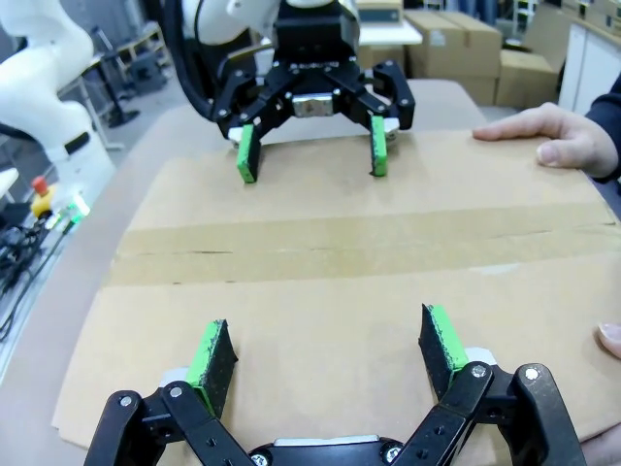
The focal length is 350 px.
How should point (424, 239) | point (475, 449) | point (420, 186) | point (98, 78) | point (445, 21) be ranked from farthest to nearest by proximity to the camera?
point (98, 78) → point (445, 21) → point (420, 186) → point (424, 239) → point (475, 449)

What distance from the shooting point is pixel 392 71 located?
251 mm

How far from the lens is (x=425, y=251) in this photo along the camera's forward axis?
0.560ft

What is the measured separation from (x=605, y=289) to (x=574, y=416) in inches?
2.87

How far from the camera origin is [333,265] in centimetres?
17.2

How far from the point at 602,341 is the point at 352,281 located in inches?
4.86

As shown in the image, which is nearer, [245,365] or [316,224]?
[245,365]

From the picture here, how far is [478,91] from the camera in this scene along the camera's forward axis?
2.269 meters

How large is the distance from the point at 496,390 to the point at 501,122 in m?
0.243

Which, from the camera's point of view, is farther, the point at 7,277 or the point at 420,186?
the point at 7,277

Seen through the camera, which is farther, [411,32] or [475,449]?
[411,32]

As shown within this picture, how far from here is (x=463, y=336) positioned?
13.5 cm

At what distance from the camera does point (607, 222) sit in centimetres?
16.5

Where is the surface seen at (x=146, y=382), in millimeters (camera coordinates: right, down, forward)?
(-73, 63, 136)

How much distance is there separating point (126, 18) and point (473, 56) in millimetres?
4410

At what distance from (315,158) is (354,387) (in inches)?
7.14

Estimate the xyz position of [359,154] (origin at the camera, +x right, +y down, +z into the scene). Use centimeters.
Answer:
(3.7, -6.4, 26.1)

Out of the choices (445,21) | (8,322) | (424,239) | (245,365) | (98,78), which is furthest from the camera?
(98,78)

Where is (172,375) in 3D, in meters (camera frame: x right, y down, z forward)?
(-0.045, 0.044, 0.104)

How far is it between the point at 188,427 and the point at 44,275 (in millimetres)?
668

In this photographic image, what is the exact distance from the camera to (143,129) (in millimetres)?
2736

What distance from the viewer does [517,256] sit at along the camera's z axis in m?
0.160

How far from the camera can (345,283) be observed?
163 millimetres
